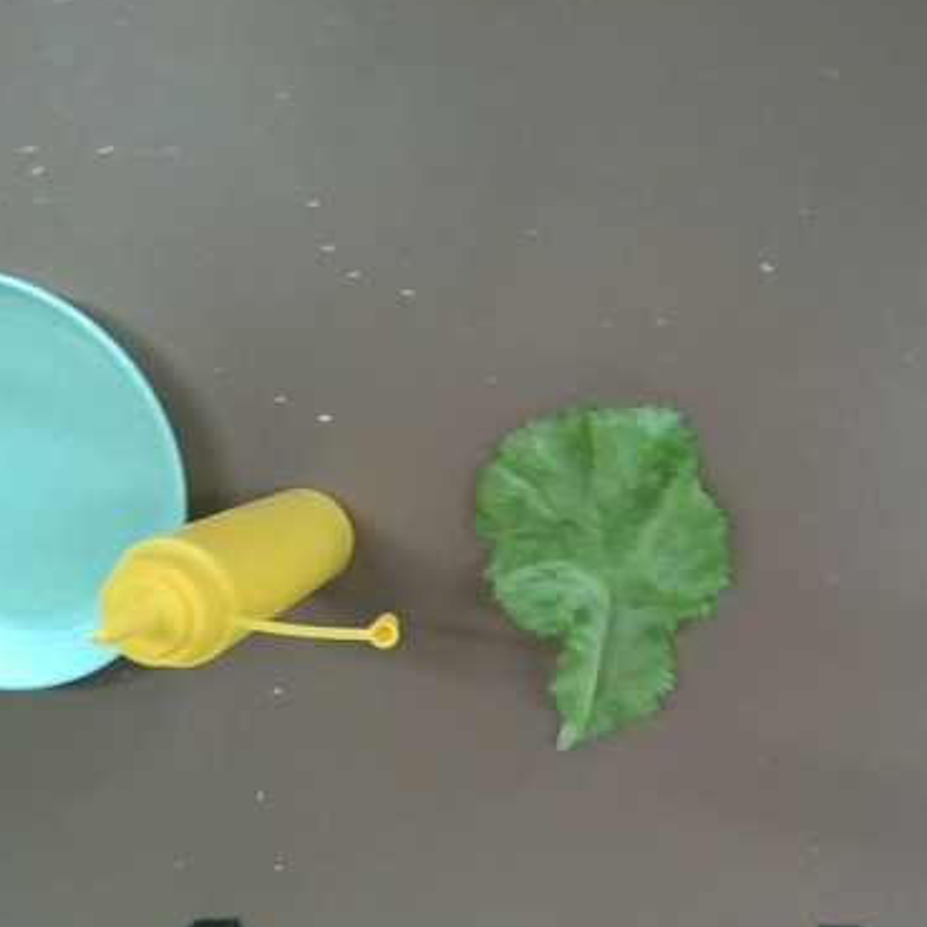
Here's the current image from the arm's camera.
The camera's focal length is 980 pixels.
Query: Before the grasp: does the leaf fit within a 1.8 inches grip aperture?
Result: No.
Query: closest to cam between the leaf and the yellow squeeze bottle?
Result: The yellow squeeze bottle.
